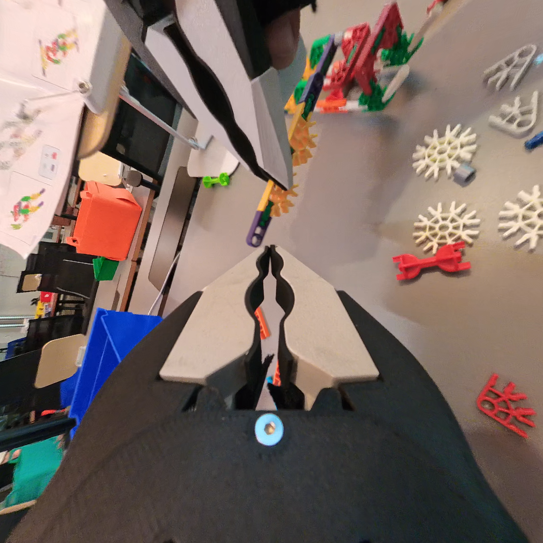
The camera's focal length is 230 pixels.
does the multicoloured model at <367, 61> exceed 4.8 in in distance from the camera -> Yes
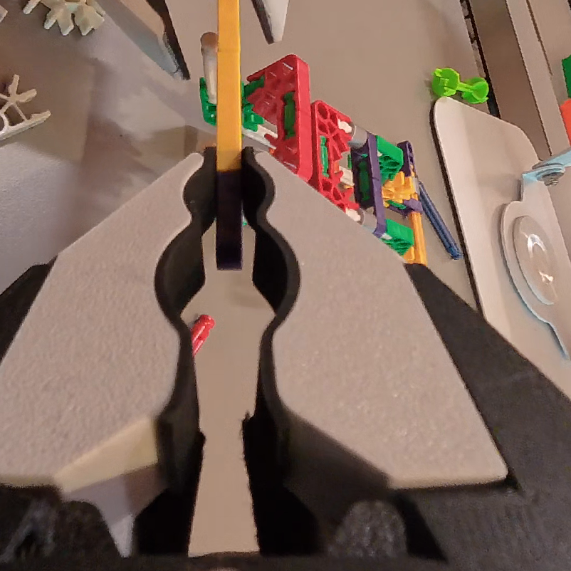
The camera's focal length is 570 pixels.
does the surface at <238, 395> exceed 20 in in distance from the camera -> No
